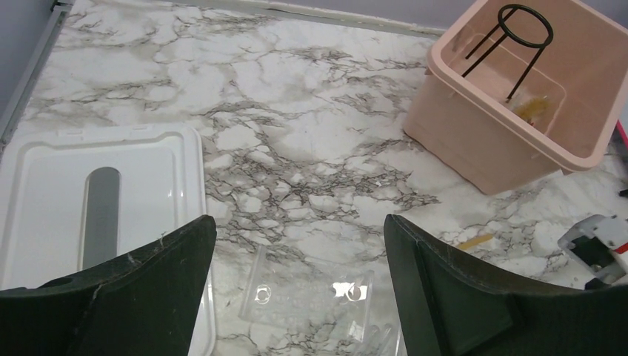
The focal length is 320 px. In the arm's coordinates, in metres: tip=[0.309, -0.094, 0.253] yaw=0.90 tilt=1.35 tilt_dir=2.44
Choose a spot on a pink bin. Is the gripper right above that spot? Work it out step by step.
Pink bin: pixel (502, 152)
Spot straight below the gripper: (271, 295)
Gap right in the picture ≈ 0.257 m
Gap up in the picture ≈ 0.154 m
Picture right, in the arm's axes = (cos(yaw), sin(yaw)) = (cos(0.90), sin(0.90)) = (0.622, 0.783)
Picture up, in the arm's axes = (-sin(yaw), cos(yaw)) = (-0.783, 0.622)
Move = gap right * picture right + gap up * picture up = 0.257 * (0.622, 0.783) + 0.154 * (-0.783, 0.622) = (0.039, 0.297) m
Goal = tip + move = (0.309, -0.094) + (0.039, 0.297) = (0.348, 0.203) m
Length of the move = sqrt(0.039^2 + 0.297^2) = 0.300 m
Lined up (within 0.02 m)? 0.300 >= 0.02, so no
